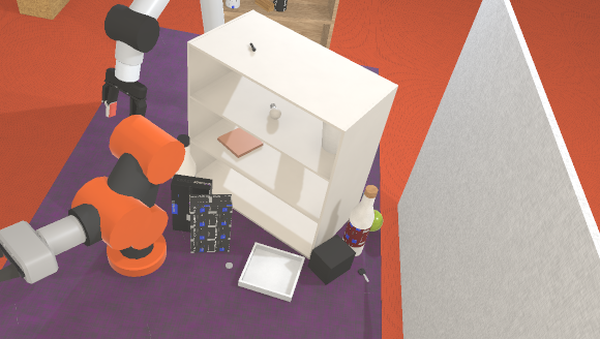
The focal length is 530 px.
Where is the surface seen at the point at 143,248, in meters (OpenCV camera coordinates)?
(-0.357, 0.181, 1.210)

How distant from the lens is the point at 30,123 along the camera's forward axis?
2.658m

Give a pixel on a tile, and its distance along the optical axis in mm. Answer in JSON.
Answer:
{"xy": [239, 142], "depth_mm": 1424}

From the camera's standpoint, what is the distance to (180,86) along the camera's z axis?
182.4 cm

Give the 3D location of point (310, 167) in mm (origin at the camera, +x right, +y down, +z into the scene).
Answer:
(25, -3, 1194)

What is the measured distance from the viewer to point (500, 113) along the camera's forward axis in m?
1.525

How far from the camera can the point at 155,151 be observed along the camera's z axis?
106.7cm

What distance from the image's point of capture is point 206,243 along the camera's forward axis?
1.320 m

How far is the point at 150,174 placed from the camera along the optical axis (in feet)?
3.565

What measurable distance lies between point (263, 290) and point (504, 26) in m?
1.078

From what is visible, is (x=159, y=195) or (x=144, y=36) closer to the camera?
(x=144, y=36)

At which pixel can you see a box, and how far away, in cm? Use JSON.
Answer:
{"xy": [210, 222], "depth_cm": 126.7}

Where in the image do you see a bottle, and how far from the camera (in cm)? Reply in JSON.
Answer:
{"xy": [361, 220], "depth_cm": 130.6}

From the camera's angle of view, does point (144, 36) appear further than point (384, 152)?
No

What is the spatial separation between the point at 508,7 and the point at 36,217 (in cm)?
147.0

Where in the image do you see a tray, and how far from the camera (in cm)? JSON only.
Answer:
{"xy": [271, 272], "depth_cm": 132.7}

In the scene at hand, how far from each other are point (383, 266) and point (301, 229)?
3.295 ft

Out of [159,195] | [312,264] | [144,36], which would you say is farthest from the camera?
[159,195]

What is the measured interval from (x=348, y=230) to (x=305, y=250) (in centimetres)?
12.6

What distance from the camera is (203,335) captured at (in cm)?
118.2

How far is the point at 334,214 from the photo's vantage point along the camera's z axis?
4.389 ft
